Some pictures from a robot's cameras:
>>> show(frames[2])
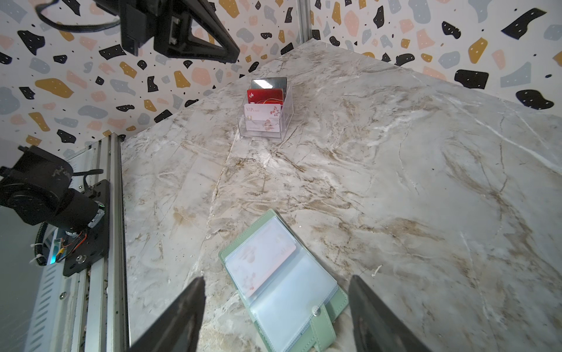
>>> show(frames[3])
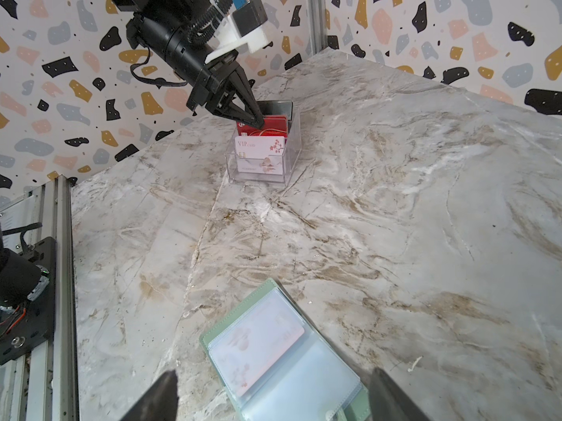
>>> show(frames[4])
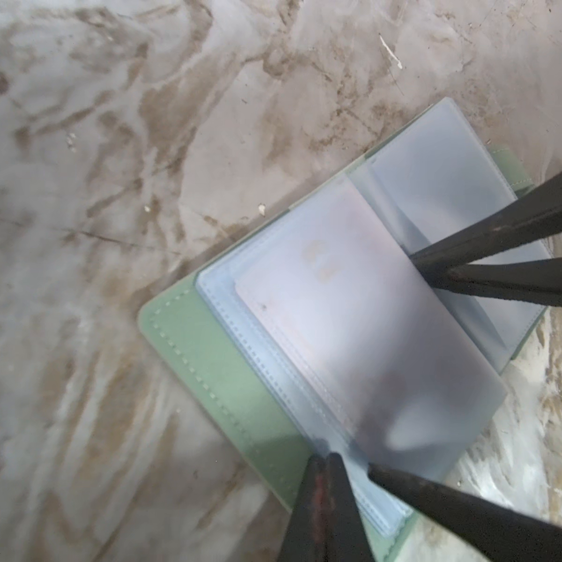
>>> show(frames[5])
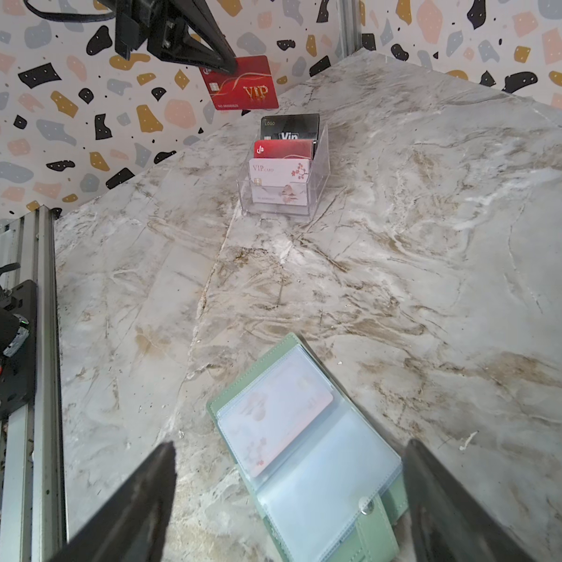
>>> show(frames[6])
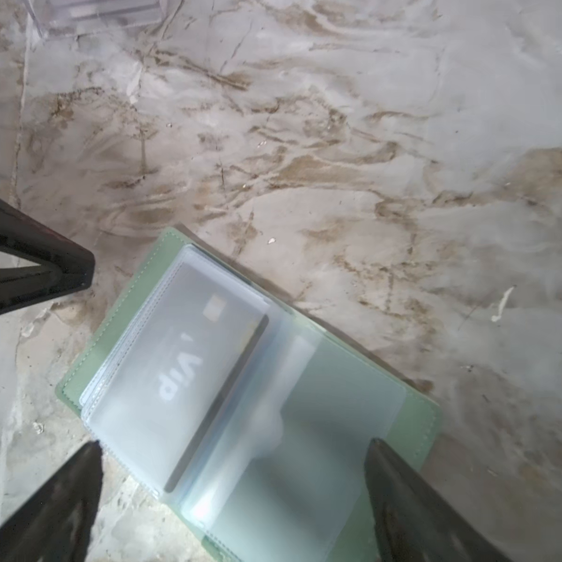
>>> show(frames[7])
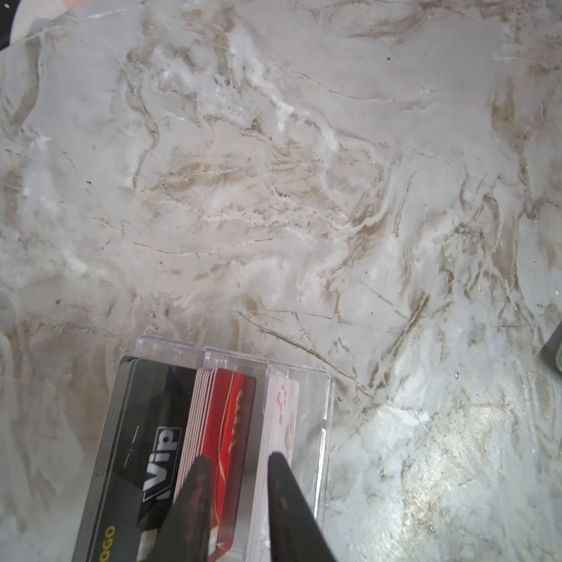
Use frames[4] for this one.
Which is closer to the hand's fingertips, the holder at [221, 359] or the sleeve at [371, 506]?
The sleeve
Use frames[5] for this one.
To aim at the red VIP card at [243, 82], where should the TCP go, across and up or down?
46 mm left / 111 mm up
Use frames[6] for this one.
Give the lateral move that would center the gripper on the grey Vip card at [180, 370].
24 mm left
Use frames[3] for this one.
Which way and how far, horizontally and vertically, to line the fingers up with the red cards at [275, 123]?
9 mm right / 42 mm up
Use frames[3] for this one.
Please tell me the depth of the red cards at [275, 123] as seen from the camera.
419 mm
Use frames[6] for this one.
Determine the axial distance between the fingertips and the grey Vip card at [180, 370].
54 mm
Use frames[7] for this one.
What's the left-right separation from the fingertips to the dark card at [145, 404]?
41 mm left
